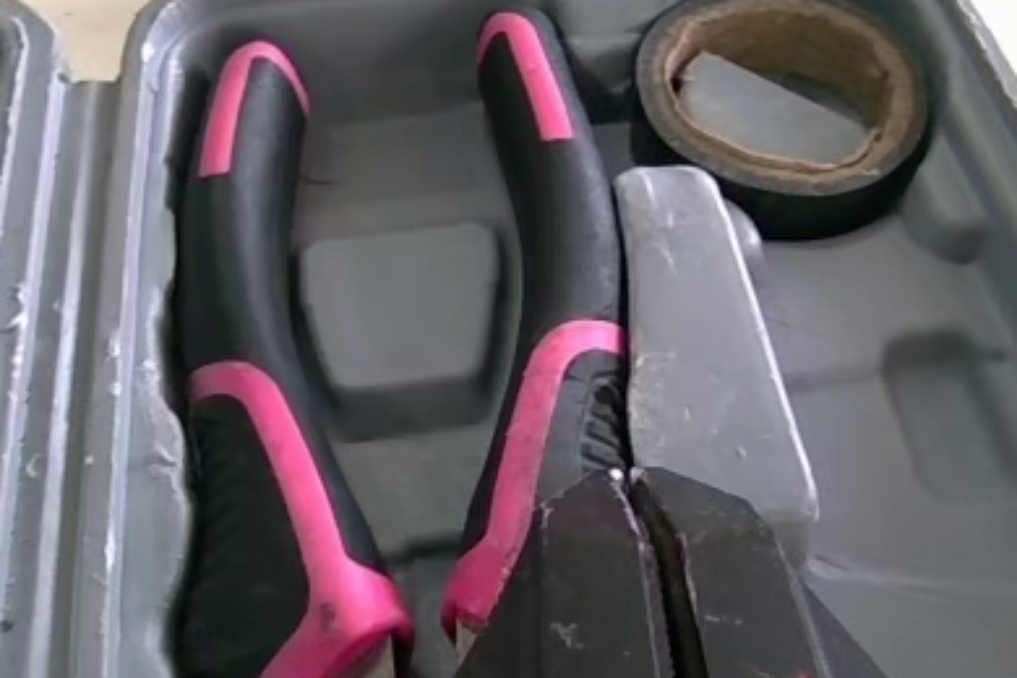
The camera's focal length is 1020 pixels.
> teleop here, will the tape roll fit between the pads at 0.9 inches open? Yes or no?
no
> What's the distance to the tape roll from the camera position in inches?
around 5.9 inches
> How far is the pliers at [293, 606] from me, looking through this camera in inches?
around 4.0 inches
